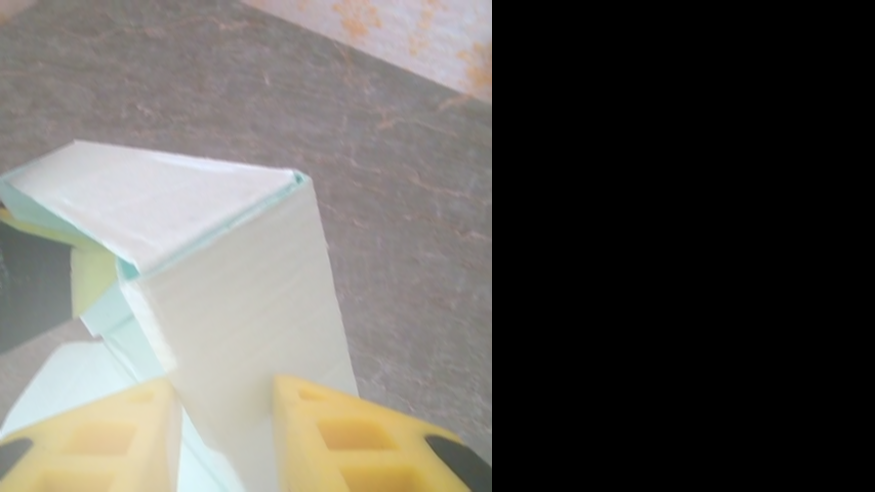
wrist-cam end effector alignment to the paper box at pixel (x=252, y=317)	Right by 5mm, up by 20mm.
